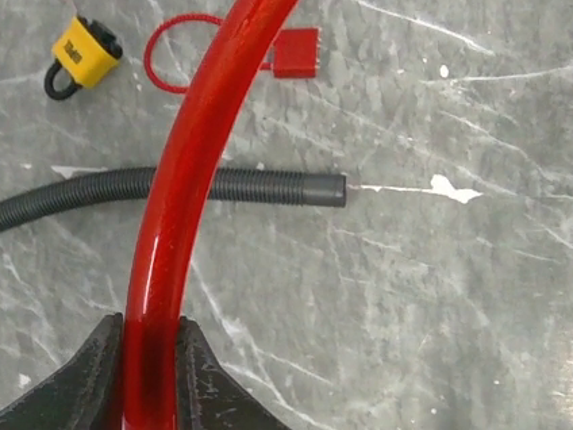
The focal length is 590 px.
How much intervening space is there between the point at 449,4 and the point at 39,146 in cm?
33.2

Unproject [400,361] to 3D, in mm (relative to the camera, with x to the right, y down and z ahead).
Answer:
(77, 102, 418)

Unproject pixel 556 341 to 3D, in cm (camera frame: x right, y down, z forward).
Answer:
(17.2, 8.3, 41.0)

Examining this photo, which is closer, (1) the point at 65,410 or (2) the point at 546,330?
(1) the point at 65,410

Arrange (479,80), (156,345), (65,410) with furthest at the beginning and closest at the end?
(479,80) → (156,345) → (65,410)

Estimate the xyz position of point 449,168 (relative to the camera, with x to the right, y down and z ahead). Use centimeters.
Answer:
(10.9, -3.1, 43.2)

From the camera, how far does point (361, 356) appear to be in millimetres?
421

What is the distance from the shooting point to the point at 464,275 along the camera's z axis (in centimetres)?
42.2

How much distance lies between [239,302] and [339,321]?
7.4 centimetres

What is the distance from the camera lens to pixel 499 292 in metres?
0.418

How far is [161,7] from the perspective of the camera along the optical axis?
0.476 metres

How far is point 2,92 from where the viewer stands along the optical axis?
19.08 inches

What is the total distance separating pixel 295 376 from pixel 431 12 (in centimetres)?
27.6

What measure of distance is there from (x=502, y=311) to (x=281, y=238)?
15.5 centimetres

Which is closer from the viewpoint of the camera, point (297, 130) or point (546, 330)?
point (546, 330)

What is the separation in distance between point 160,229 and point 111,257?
1.115 feet

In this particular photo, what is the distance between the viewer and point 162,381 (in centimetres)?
13.0

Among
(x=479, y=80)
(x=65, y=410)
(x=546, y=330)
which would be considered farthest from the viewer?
(x=479, y=80)

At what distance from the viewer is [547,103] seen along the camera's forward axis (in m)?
0.431

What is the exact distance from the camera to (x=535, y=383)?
1.337ft

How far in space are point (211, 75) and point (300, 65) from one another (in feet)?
1.005

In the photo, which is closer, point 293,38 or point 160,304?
point 160,304

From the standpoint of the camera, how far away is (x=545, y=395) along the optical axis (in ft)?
1.331
